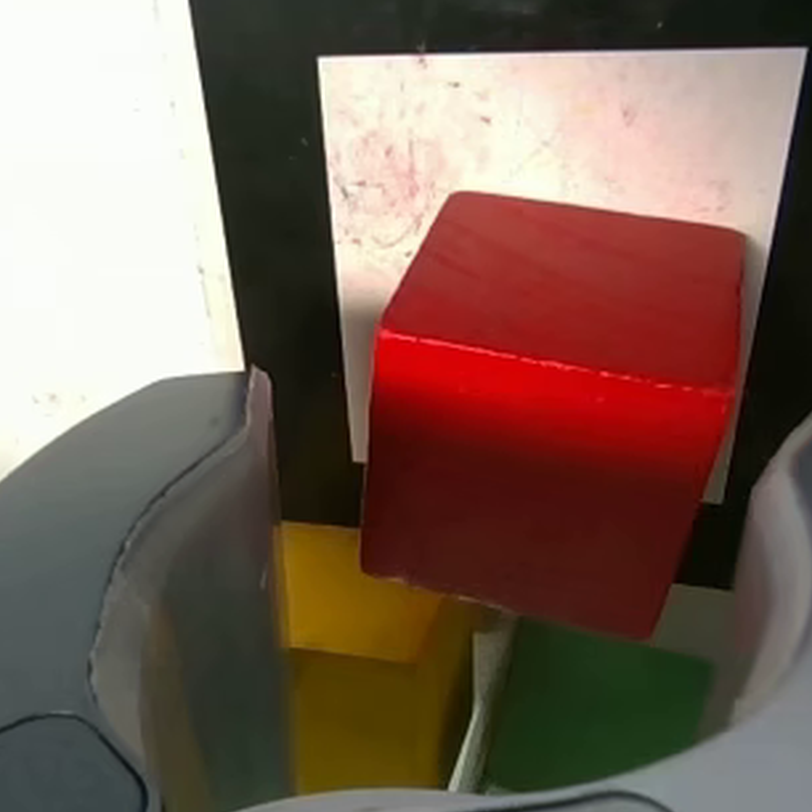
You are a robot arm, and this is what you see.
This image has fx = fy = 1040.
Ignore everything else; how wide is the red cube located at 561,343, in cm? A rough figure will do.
Maybe 4 centimeters.
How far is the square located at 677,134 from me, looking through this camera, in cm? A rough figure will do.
I'd estimate 13 centimeters.
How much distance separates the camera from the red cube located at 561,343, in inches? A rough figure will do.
Around 5 inches.
